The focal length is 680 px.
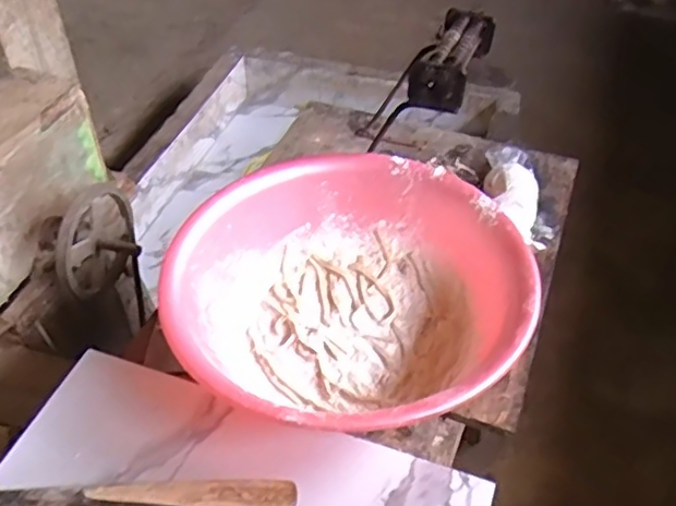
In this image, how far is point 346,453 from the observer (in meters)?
0.724

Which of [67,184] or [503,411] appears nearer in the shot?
[503,411]

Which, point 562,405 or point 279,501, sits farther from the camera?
point 562,405

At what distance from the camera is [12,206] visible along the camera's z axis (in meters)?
1.074

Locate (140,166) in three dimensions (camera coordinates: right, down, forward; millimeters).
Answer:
(-616, -270, 2120)

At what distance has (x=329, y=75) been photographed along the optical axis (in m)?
2.564

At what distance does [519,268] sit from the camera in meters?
0.796

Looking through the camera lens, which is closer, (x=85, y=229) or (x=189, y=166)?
(x=85, y=229)

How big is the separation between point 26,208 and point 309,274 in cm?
51.3

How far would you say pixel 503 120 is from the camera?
2282 millimetres

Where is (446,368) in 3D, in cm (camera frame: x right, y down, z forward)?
(12.7, 13.5, 79.7)

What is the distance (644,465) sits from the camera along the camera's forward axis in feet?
5.962

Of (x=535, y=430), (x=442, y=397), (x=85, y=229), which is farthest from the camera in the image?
(x=535, y=430)

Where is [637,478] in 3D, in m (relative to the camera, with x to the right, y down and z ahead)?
(0.801, 0.603, 1.824)

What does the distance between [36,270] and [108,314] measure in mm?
153

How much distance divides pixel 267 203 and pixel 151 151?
54.15 inches

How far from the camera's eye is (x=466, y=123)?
2.545 m

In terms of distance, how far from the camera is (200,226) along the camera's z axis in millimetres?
830

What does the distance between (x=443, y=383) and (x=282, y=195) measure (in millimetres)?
332

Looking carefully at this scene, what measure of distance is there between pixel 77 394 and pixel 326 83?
2.008 meters

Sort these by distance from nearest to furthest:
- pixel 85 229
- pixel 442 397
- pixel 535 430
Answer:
pixel 442 397 < pixel 85 229 < pixel 535 430

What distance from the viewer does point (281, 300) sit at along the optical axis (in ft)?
2.903

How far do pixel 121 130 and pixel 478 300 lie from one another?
79.01 inches
